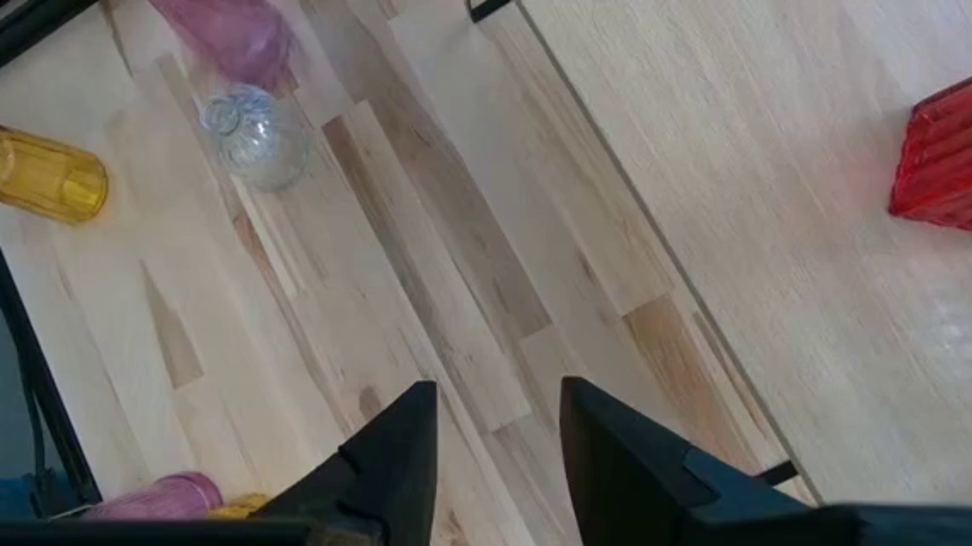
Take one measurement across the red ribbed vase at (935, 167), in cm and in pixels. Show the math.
Real span ≈ 5.5 cm
Opposite edges: (935, 94), (935, 224)
Span in the image = 224 − 94 = 130 px
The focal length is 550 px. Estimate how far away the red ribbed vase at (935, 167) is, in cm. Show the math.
Depth = focal length × real span ÷ span in the image = 550 × 5.5 ÷ 130 = 23.3 cm
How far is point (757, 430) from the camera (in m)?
0.380
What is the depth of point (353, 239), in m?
0.441
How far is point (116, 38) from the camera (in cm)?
49.4
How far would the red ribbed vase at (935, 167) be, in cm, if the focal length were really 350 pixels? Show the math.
Depth = focal length × real span ÷ span in the image = 350 × 5.5 ÷ 130 = 14.8 cm
